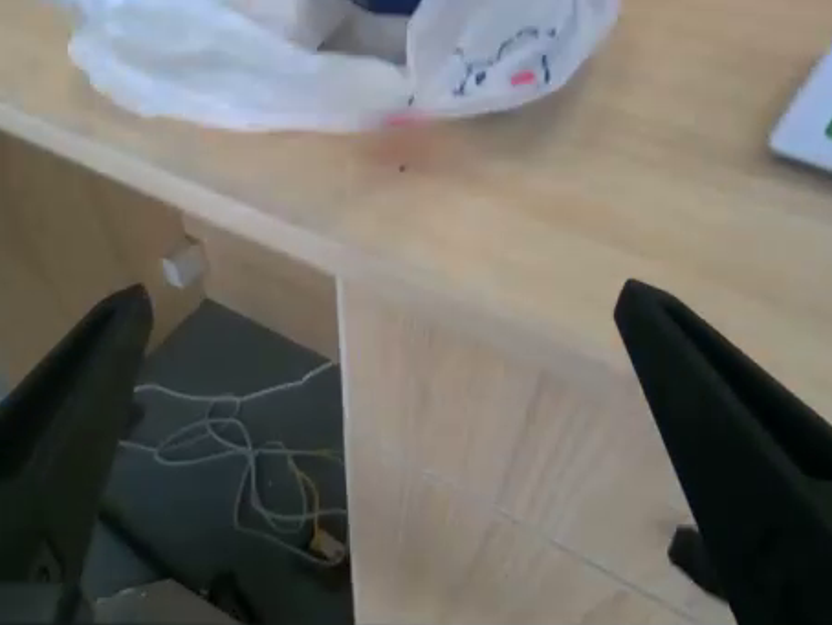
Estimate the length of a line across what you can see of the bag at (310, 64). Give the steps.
Physical size ≈ 24.0 cm
Edges: (76, 64), (581, 64)
Apparent size = 581 - 76 = 505 px
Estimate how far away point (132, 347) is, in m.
0.113
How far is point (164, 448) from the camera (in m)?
1.251
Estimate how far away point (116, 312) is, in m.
0.111
